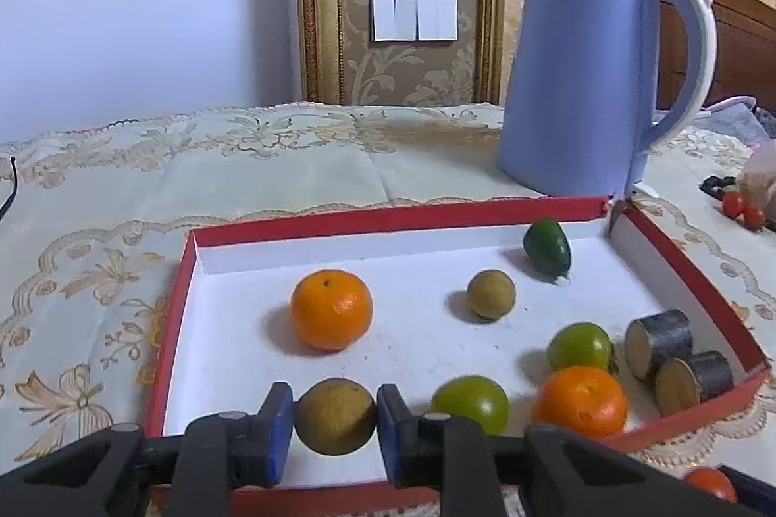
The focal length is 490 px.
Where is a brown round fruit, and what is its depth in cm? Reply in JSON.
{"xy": [335, 416], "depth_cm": 13.1}
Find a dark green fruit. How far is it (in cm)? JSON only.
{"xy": [547, 247], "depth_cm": 30.2}
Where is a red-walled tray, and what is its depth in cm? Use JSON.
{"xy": [391, 219], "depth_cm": 32.6}
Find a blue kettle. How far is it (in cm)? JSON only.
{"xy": [588, 76], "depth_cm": 35.4}
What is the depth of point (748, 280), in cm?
30.3
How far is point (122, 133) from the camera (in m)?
0.60
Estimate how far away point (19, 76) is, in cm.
76.3
